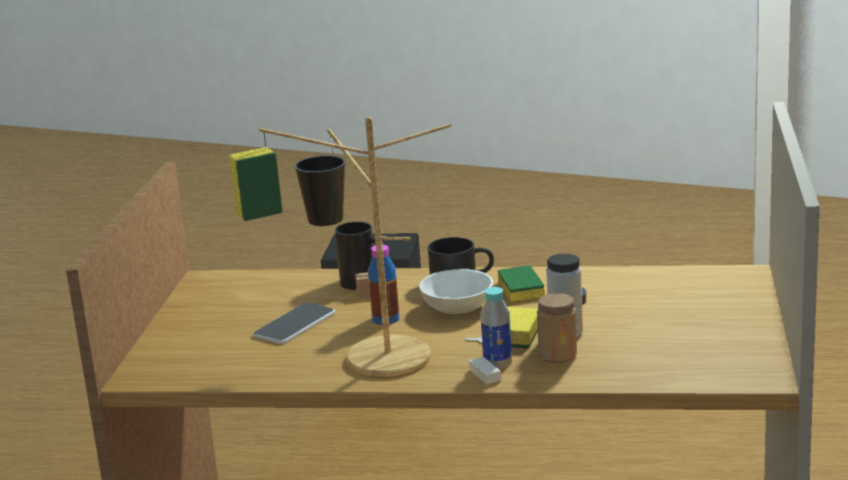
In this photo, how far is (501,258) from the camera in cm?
525.9

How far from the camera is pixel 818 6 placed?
17.660ft

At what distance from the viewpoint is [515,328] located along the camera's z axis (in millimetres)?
2513

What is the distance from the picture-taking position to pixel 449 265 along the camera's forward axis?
8.993 feet

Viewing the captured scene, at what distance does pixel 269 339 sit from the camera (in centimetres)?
260.4

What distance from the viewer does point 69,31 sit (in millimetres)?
6951

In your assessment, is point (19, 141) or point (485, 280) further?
point (19, 141)

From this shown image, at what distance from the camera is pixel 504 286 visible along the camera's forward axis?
273.5cm

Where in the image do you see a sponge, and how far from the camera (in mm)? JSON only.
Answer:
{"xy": [255, 183], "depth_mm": 2250}

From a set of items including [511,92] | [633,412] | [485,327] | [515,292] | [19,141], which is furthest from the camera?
[19,141]

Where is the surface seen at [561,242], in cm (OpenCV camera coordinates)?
(51.0, 0.9, 536.5)

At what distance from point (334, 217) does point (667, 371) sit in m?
0.624

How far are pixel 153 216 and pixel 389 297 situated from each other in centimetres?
49.1

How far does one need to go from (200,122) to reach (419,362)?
4538 millimetres

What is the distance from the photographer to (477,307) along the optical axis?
265.1 cm

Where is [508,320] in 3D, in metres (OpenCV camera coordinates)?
(0.142, 0.135, 2.427)

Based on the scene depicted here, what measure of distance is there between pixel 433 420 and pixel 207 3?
9.992ft

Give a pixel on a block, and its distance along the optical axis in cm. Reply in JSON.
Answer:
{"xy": [485, 370], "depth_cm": 240.1}

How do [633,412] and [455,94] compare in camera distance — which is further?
[455,94]
